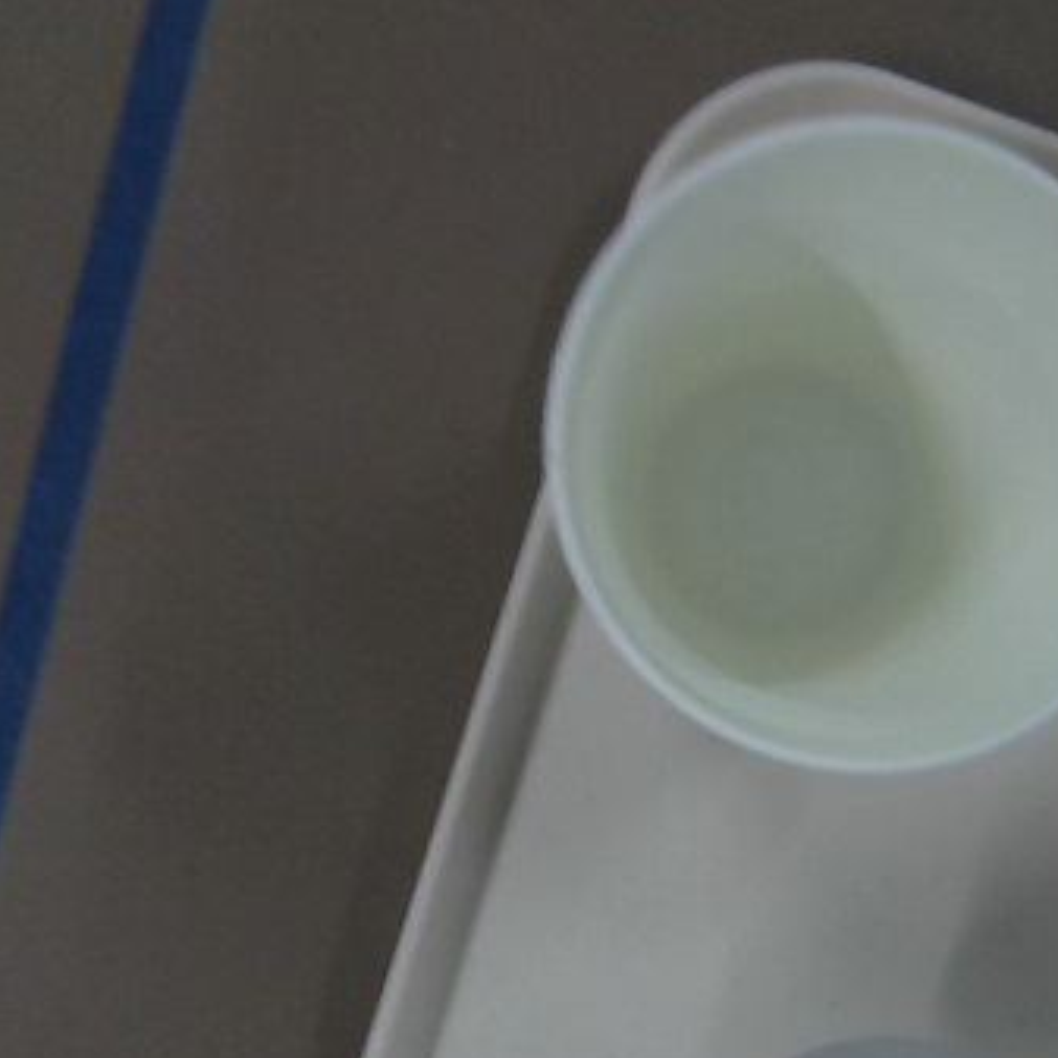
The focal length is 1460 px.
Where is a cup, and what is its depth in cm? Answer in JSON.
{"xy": [871, 403], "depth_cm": 25.6}
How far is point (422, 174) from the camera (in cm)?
25.4
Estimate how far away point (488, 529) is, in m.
0.259
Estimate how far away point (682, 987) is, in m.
0.264
